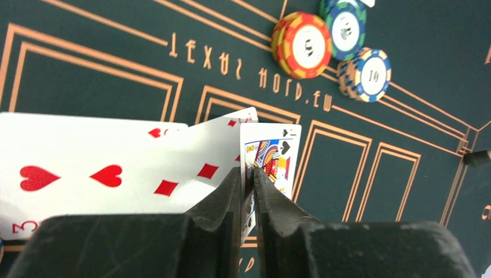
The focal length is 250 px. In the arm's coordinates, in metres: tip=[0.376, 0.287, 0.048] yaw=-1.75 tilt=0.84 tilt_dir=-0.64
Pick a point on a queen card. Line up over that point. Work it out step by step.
Queen card: pixel (272, 156)
Where the gripper would land: (246, 186)
Offset right in the image: about 0.015 m
Offset up in the image: about 0.018 m
Image right, in the arm's axes = (cos(yaw), sin(yaw)) = (cos(-1.75), sin(-1.75)) = (-0.178, -0.984)
Image up, in the arm's axes = (-sin(yaw), cos(yaw)) = (0.984, -0.178)
Move = offset right * image right + offset up * image up = 0.015 * (-0.178, -0.984) + 0.018 * (0.984, -0.178) = (0.015, -0.018) m
New position = tip + move = (0.376, 0.287) + (0.015, -0.018) = (0.391, 0.269) m
Length of the move = sqrt(0.015^2 + (-0.018)^2) = 0.023 m
Lined up before the move (within 0.02 m)? 0.023 >= 0.02, so no
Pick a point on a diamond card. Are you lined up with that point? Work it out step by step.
Diamond card: pixel (197, 168)
Where the gripper would land: (246, 186)
Offset right in the image: about -0.022 m
Offset up in the image: about 0.008 m
Image right, in the arm's axes = (cos(yaw), sin(yaw)) = (cos(-1.75), sin(-1.75)) = (-0.178, -0.984)
Image up, in the arm's axes = (-sin(yaw), cos(yaw)) = (0.984, -0.178)
Move = offset right * image right + offset up * image up = -0.022 * (-0.178, -0.984) + 0.008 * (0.984, -0.178) = (0.012, 0.020) m
New position = tip + move = (0.376, 0.287) + (0.012, 0.020) = (0.388, 0.307) m
Length of the move = sqrt(0.012^2 + 0.020^2) = 0.023 m
Lined up (within 0.02 m)? 0.023 >= 0.02, so no
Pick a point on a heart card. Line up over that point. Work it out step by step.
Heart card: pixel (75, 174)
Where the gripper would land: (246, 186)
Offset right in the image: about -0.087 m
Offset up in the image: about 0.011 m
Image right, in the arm's axes = (cos(yaw), sin(yaw)) = (cos(-1.75), sin(-1.75)) = (-0.178, -0.984)
Image up, in the arm's axes = (-sin(yaw), cos(yaw)) = (0.984, -0.178)
Move = offset right * image right + offset up * image up = -0.087 * (-0.178, -0.984) + 0.011 * (0.984, -0.178) = (0.026, 0.084) m
New position = tip + move = (0.376, 0.287) + (0.026, 0.084) = (0.402, 0.371) m
Length of the move = sqrt(0.026^2 + 0.084^2) = 0.088 m
Lined up before the move (within 0.02 m)? 0.088 >= 0.02, so no
